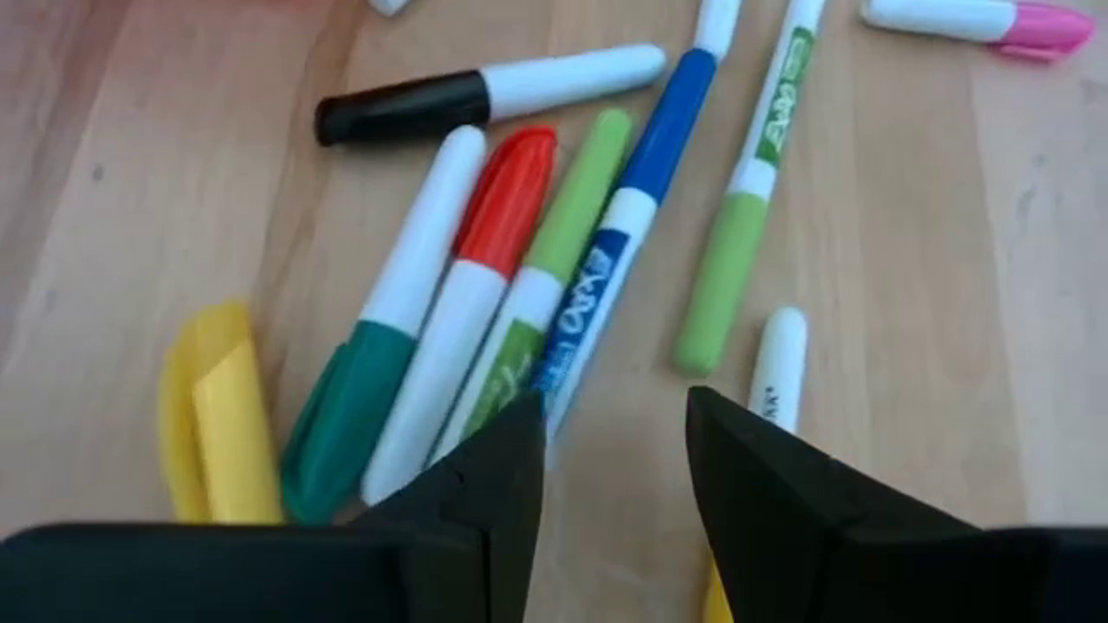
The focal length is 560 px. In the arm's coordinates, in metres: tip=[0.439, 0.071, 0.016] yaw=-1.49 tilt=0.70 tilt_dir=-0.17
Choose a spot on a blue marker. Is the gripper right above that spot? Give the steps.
Blue marker: at (563, 381)
Spot straight below the gripper: (585, 420)
Gap right in the picture ≈ -0.006 m
Gap up in the picture ≈ 0.008 m
Picture right, in the arm's axes = (cos(yaw), sin(yaw)) = (cos(-1.49), sin(-1.49)) = (0.081, -0.997)
Picture up, in the arm's axes = (-sin(yaw), cos(yaw)) = (0.997, 0.081)
Move = gap right × picture right + gap up × picture up = -0.006 × (0.081, -0.997) + 0.008 × (0.997, 0.081) = (0.007, 0.007) m
Goal = tip + move = (0.439, 0.071) + (0.007, 0.007) = (0.446, 0.078) m
Length of the move = √(0.007² + 0.007²) = 0.010 m
Lined up (within 0.02 m)? 0.010 < 0.02, so yes
